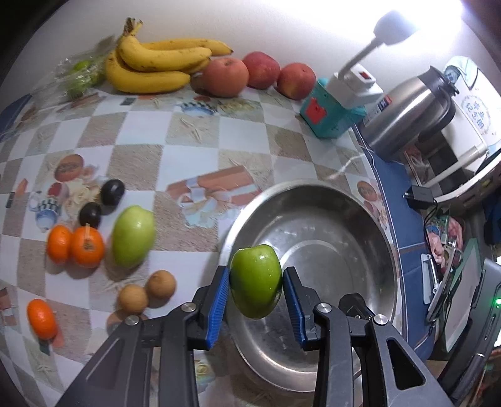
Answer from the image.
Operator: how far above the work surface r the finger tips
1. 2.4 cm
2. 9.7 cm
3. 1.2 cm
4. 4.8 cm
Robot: 4.
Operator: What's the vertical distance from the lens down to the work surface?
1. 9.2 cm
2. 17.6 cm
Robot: 2.
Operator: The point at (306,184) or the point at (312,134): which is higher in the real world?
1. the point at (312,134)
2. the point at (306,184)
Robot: 2.
